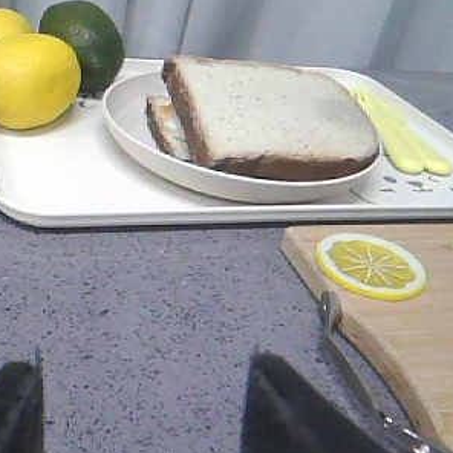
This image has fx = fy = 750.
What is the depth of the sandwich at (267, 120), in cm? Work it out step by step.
Real span ≈ 16.3 cm
Endpoints: (146, 105), (377, 134)
Span in pixels = √((377 - 146)² + (134 - 105)²) = 233 px
Depth = focal length · real span / span in pixels = 750 · 16.3 / 233 = 52.5 cm
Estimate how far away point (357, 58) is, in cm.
80.5
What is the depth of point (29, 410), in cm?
10.3
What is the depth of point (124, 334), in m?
0.354
